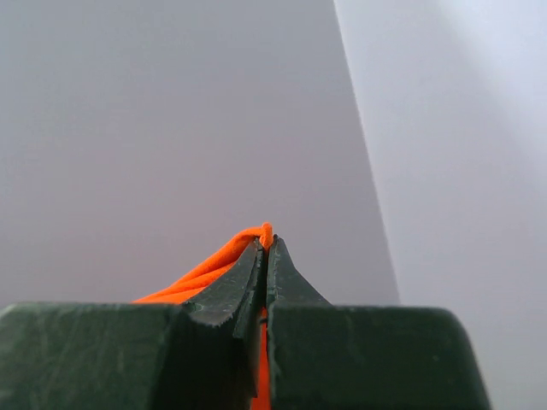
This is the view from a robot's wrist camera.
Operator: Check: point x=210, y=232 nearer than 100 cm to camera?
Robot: yes
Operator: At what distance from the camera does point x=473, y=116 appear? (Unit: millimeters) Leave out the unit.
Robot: 447
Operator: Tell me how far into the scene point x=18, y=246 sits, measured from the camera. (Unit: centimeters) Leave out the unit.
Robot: 77.6
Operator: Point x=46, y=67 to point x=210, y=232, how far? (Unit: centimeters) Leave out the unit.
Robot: 49.8
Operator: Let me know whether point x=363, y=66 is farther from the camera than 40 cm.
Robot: yes
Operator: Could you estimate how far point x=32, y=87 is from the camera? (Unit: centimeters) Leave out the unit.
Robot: 70.4
